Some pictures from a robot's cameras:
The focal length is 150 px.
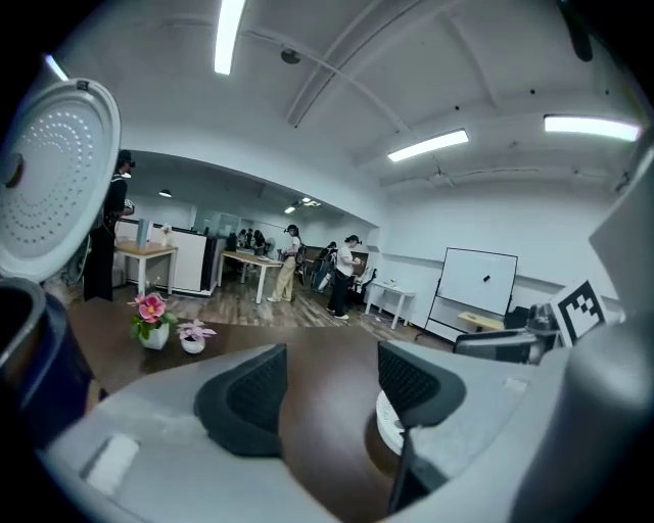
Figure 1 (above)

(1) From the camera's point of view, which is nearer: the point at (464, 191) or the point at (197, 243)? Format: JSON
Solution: {"estimate": "point at (197, 243)"}
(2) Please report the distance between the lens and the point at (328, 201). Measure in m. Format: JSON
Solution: {"estimate_m": 2.90}
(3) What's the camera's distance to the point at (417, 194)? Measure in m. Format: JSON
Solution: {"estimate_m": 3.04}
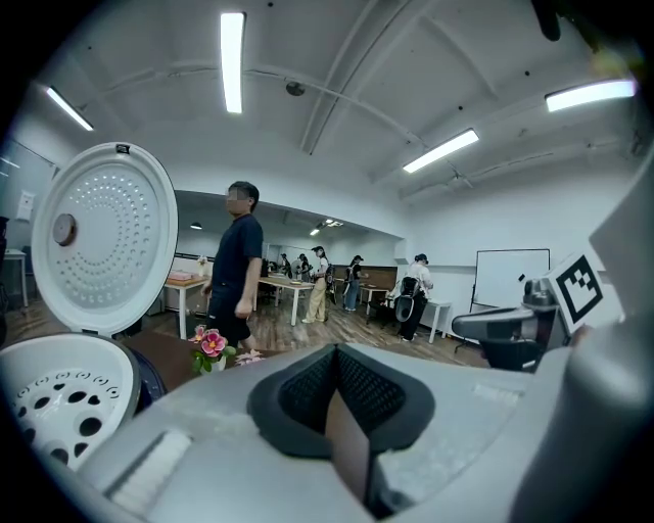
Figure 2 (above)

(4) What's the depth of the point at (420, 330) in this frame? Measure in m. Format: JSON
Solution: {"estimate_m": 3.01}
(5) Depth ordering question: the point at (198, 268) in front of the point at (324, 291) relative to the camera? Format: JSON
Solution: {"estimate": true}
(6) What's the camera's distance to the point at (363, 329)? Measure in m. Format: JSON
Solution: {"estimate_m": 2.89}
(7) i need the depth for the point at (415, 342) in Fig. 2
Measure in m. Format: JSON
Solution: {"estimate_m": 2.41}
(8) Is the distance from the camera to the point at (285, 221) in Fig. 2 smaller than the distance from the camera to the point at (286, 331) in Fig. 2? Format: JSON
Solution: {"estimate": false}
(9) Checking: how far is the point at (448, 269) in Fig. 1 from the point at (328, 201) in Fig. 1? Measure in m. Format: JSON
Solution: {"estimate_m": 2.57}
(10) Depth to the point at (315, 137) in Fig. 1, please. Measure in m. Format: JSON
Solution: {"estimate_m": 2.46}
